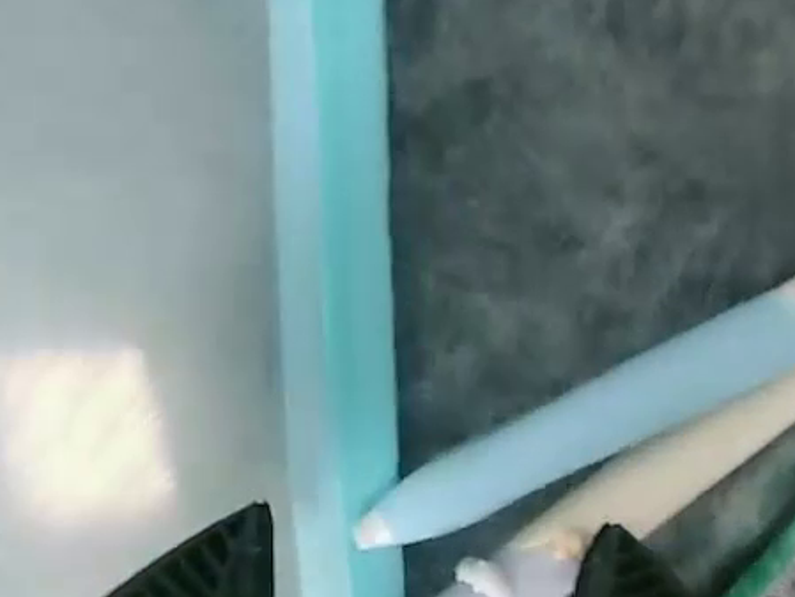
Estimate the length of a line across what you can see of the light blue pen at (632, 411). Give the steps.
Real size: about 1.2 cm
Edge pixels: (612, 370), (646, 438)
Size in the image = sqrt((646 - 612)^2 + (438 - 370)^2) = 76 px
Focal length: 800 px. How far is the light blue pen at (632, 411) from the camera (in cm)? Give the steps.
Depth = focal length * real size / size in the image = 800 * 1.2 / 76 = 12.6 cm
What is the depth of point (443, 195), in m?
0.125
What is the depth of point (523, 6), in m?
0.116
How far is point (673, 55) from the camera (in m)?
0.117
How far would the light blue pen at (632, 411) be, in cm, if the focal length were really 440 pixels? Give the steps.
Depth = focal length * real size / size in the image = 440 * 1.2 / 76 = 6.9 cm
